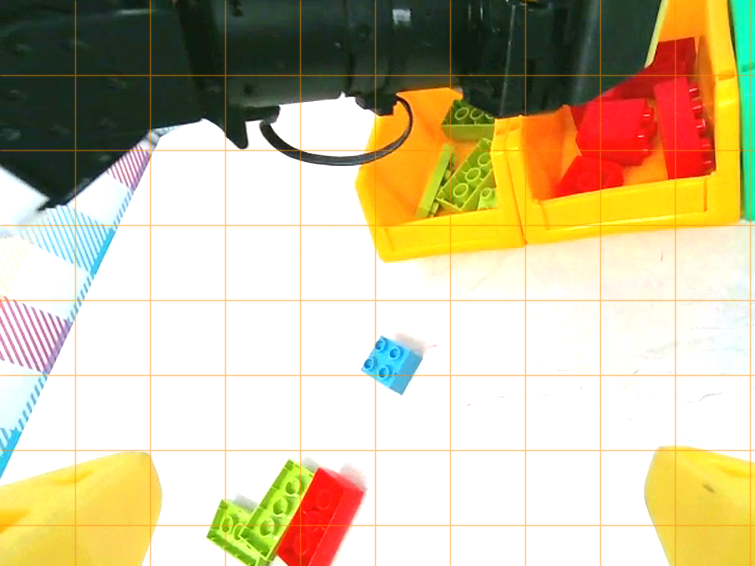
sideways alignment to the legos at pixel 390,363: left 0.4 centimetres
